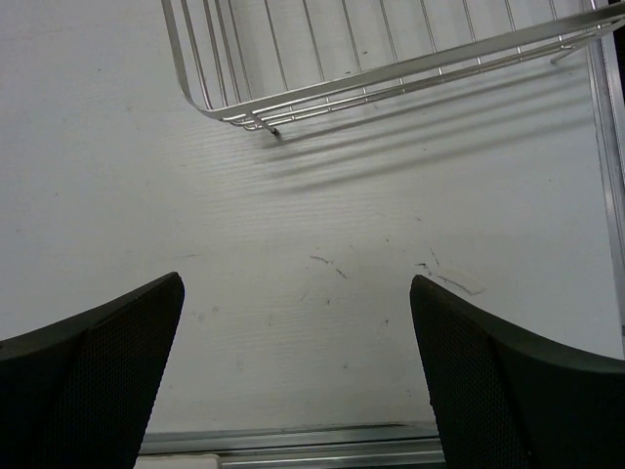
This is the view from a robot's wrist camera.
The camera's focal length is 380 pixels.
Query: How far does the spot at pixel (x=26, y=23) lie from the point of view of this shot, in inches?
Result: ~14.4 in
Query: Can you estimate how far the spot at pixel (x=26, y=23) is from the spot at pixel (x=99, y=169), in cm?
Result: ~16.2 cm
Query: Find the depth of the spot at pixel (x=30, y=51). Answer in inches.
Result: ~14.4 in
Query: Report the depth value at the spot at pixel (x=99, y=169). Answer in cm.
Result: ~35.4 cm
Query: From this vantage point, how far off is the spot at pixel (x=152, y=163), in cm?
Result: ~34.8 cm
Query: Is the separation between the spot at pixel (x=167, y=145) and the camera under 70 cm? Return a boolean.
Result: true
